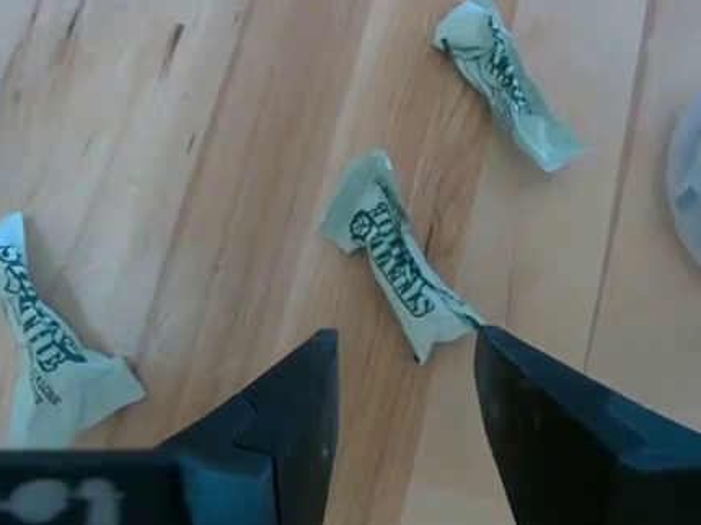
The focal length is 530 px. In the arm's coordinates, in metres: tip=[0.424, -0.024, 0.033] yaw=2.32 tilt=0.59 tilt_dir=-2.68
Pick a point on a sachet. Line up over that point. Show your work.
Sachet: pixel (395, 255)
Going straight down, the gripper lands at: (378, 358)
Error right in the picture ≈ 0.002 m
Error up in the picture ≈ 0.026 m
Picture right, in the arm's axes = (cos(yaw), sin(yaw)) = (cos(2.32), sin(2.32)) = (-0.681, 0.732)
Picture up, in the arm's axes = (-sin(yaw), cos(yaw)) = (-0.732, -0.681)
Move = error right × picture right + error up × picture up = 0.002 × (-0.681, 0.732) + 0.026 × (-0.732, -0.681) = (-0.020, -0.016) m
Goal = tip + move = (0.424, -0.024) + (-0.020, -0.016) = (0.404, -0.040) m
Distance to move = √((-0.020)² + (-0.016)²) = 0.026 m
Lined up before the move (within 0.02 m)? 0.026 ≥ 0.02, so no
